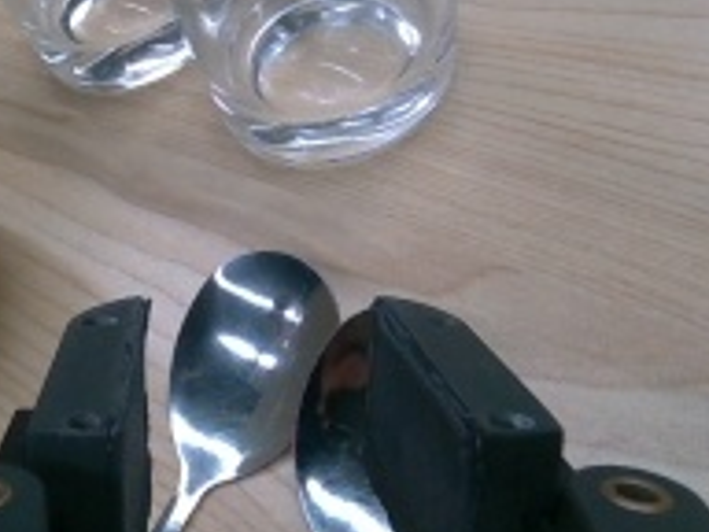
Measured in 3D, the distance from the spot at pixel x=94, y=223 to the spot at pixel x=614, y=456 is 13.8 cm.
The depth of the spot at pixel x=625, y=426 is 16.6 cm.
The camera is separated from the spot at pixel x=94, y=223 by 21.3 cm.
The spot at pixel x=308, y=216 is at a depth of 20.3 cm.
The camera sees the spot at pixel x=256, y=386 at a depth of 16.2 cm.
